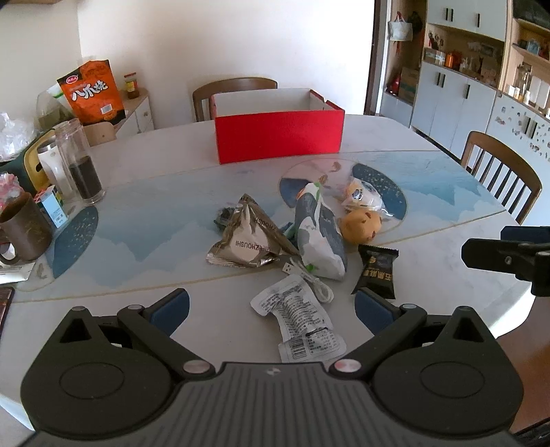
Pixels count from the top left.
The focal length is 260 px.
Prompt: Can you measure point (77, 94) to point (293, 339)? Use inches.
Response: 35.2 in

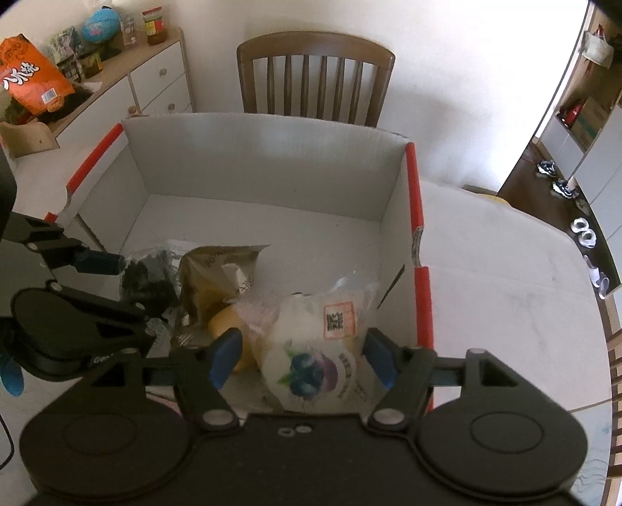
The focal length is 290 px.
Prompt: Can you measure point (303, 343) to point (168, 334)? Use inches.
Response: 5.9 in

